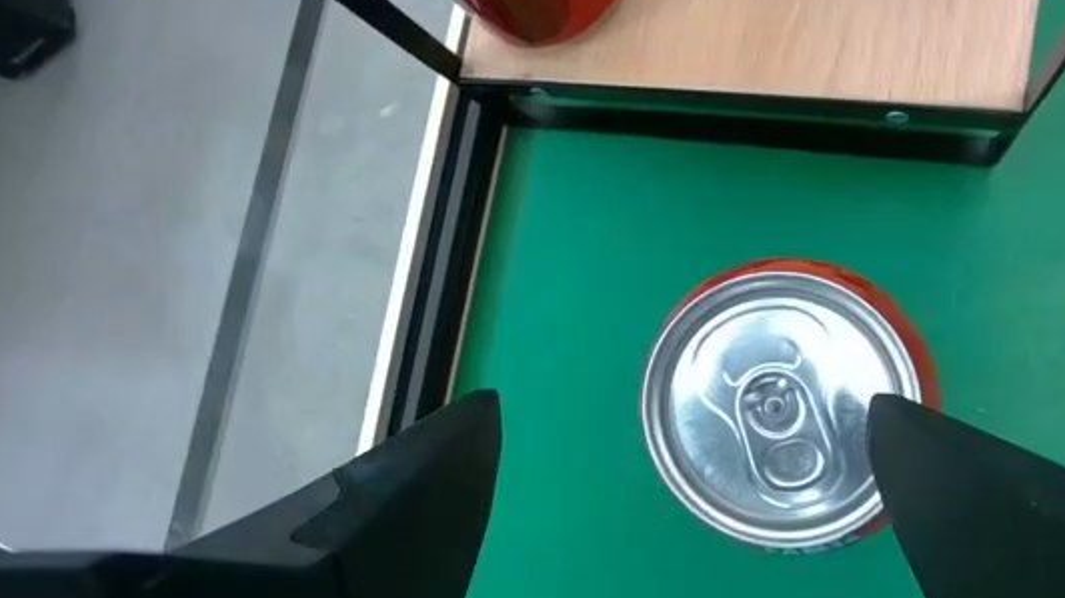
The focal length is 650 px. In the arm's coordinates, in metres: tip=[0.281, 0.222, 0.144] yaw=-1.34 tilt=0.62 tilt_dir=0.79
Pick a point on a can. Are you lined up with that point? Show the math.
Can: at (787, 343)
Where the gripper would land, going straight down: (714, 417)
Error right in the picture ≈ 0.015 m
Error up in the picture ≈ 0.015 m
Picture right, in the arm's axes = (cos(yaw), sin(yaw)) = (cos(-1.34), sin(-1.34)) = (0.229, -0.973)
Picture up, in the arm's axes = (-sin(yaw), cos(yaw)) = (0.973, 0.229)
Move = error right * picture right + error up * picture up = 0.015 * (0.229, -0.973) + 0.015 * (0.973, 0.229) = (0.018, -0.011) m
Target = tip + move = (0.281, 0.222) + (0.018, -0.011) = (0.299, 0.211) m
Distance to move = sqrt(0.018^2 + (-0.011)^2) = 0.021 m
Lined up (within 0.02 m)? 0.021 >= 0.02, so no
